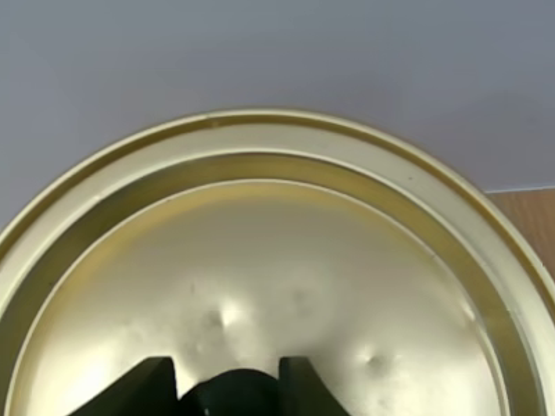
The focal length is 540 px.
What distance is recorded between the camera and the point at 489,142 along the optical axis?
240mm

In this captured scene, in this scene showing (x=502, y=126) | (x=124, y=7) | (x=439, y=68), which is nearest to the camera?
(x=124, y=7)

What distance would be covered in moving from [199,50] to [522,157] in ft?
0.517

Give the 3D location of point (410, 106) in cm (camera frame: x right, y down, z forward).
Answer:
(5.3, -4.0, 21.7)

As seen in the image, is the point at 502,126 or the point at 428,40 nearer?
the point at 428,40

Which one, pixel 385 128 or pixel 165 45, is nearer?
pixel 165 45

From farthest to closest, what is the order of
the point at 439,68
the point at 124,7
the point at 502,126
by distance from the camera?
1. the point at 502,126
2. the point at 439,68
3. the point at 124,7

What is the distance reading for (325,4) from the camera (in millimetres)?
168

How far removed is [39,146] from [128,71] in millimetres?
73

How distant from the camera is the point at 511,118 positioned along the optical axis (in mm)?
223

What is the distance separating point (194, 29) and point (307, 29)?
36 millimetres

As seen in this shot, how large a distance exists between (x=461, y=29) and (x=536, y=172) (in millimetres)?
117

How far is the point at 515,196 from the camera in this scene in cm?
27.4

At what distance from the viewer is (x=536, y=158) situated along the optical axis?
0.829ft

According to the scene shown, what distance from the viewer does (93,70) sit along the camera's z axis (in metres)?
0.196

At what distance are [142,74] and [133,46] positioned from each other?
14mm

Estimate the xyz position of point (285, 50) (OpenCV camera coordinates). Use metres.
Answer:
(0.003, -0.053, 0.188)

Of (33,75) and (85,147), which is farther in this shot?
(85,147)

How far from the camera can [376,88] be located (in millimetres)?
206

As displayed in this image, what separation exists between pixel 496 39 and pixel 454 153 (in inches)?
2.94

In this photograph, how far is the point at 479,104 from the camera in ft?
0.707

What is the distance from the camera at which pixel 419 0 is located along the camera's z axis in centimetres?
16.7

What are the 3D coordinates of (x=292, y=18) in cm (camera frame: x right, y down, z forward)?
(0.5, -6.0, 17.4)
